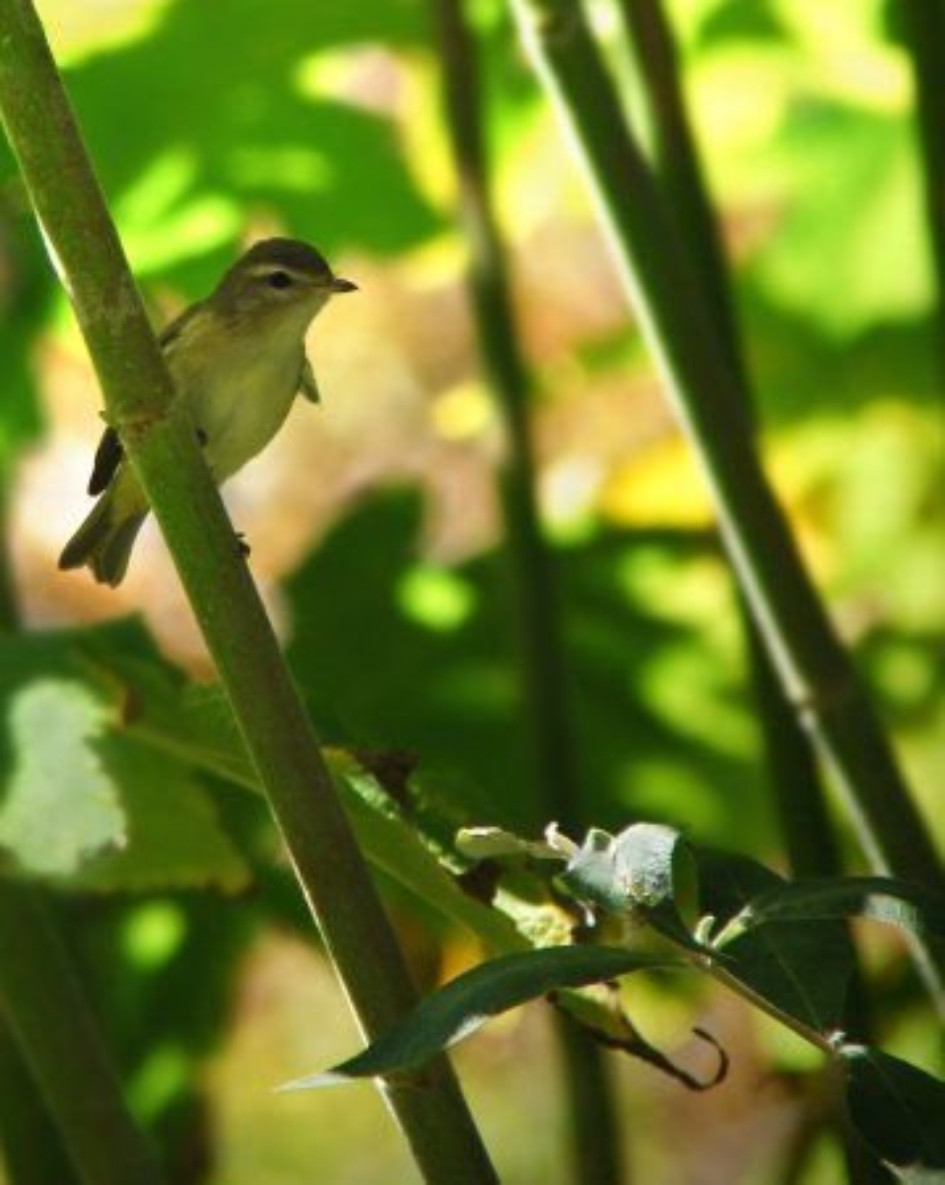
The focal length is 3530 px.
The warbling vireo measures 1.8 inches across.
The distance from the camera to the green leaf near (480,1004) is 32.7 inches.
The warbling vireo is at a depth of 41.2 inches.
